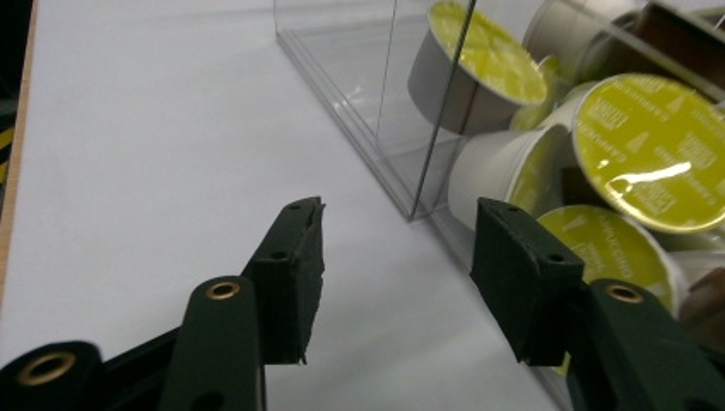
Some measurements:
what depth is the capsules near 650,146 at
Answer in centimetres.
11.1 centimetres from the camera.

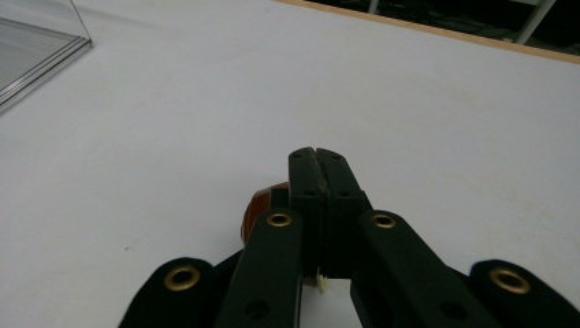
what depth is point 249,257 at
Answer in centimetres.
6.1 centimetres from the camera.

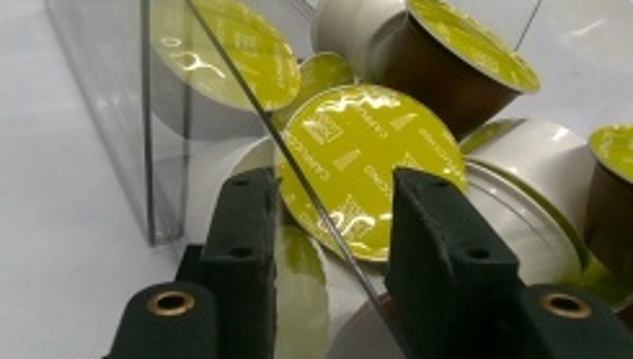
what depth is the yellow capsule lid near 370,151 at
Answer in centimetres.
15.7 centimetres from the camera.

